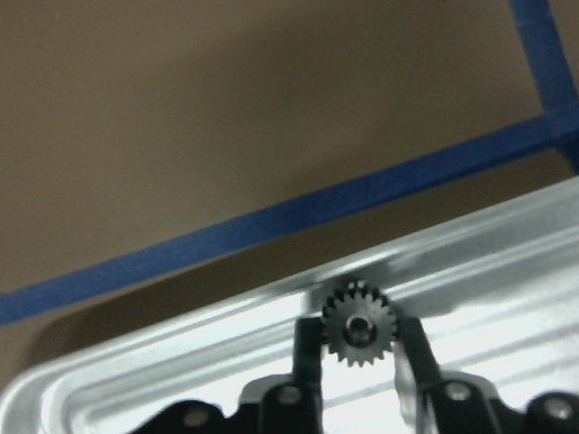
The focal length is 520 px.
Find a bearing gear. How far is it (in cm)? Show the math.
Location: (358, 315)
Edges: (353, 282), (367, 361)
Span in pixels = √((367 − 353)² + (361 − 282)²) = 80 px
True span ≈ 2.3 cm
Distance = focal length × true span ÷ span in pixels = 520 × 2.3 ÷ 80 = 14.9 cm
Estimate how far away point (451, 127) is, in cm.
15.3
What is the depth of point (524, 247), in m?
0.152
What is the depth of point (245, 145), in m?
0.161
